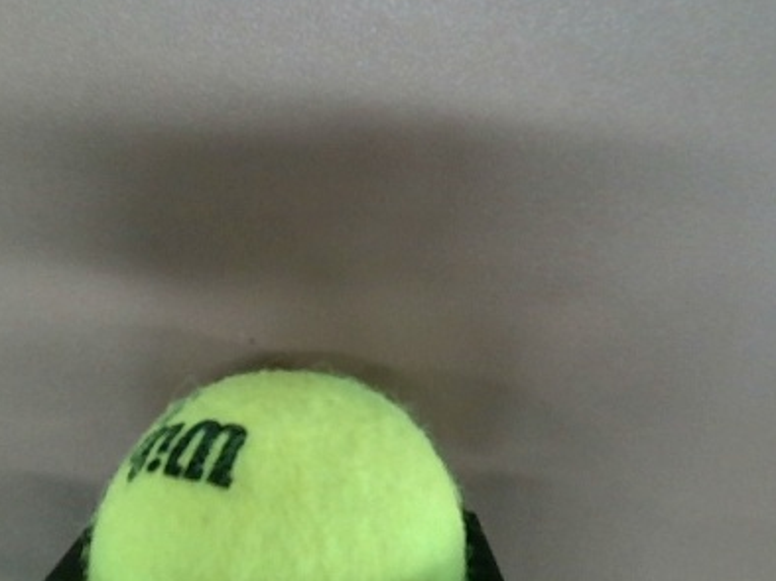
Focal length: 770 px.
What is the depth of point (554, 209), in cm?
14.5
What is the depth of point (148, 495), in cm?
11.3
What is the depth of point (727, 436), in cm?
15.8
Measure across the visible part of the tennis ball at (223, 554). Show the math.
True span ≈ 5.8 cm
Opposite edges: (89, 554), (463, 554)
Span in the image = 463 − 89 = 374 px
